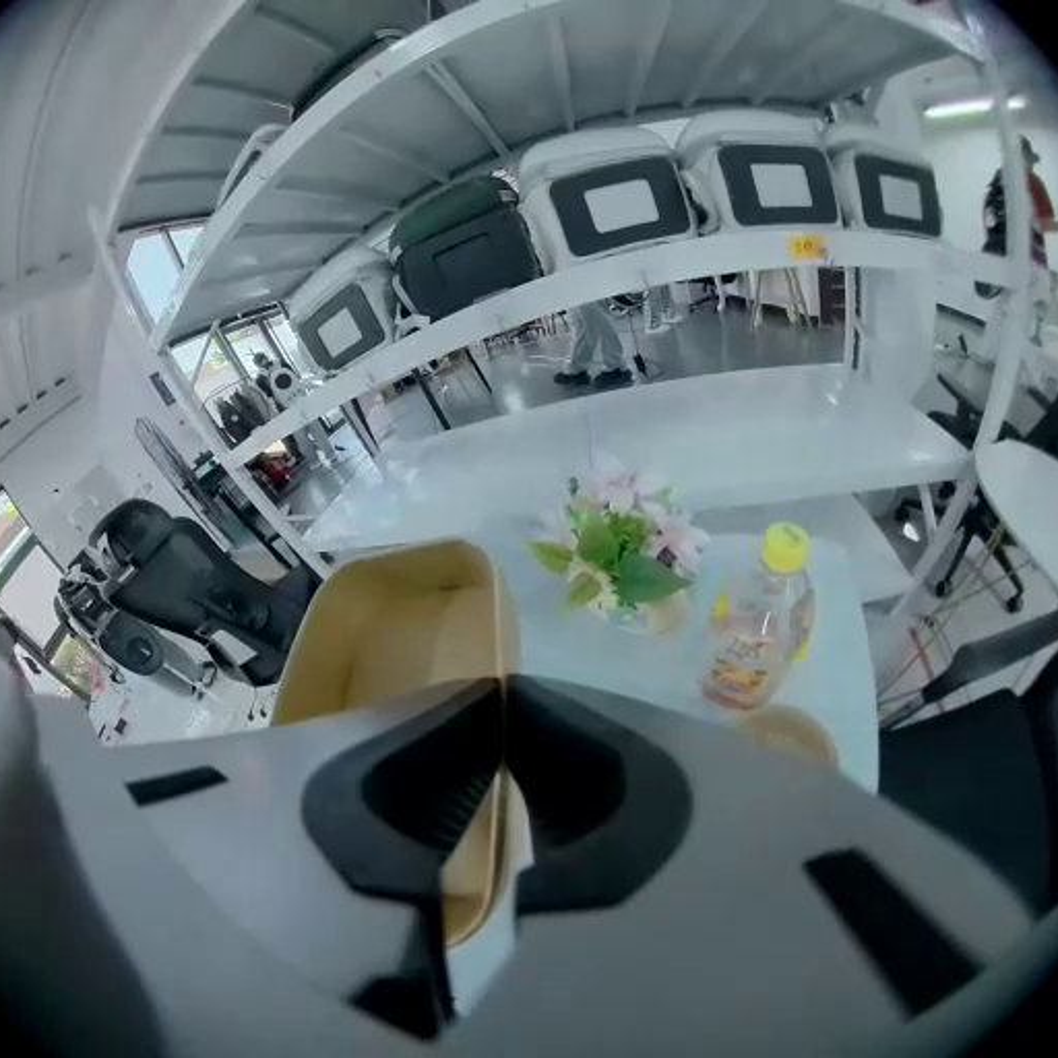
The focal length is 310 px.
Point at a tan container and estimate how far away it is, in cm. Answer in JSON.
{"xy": [410, 618], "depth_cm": 15.9}
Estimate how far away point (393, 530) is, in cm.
79.0
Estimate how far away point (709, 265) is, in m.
0.281
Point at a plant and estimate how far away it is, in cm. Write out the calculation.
Location: (620, 542)
Edges: (566, 577), (670, 499)
Apparent span = √((670 - 566)² + (577 - 499)²) = 130 px
True span ≈ 12.5 cm
Depth = focal length · true span / apparent span = 310 · 12.5 / 130 = 29.8 cm
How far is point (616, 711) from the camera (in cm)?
7.7
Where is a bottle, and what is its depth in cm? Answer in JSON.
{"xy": [763, 614], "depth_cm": 17.4}
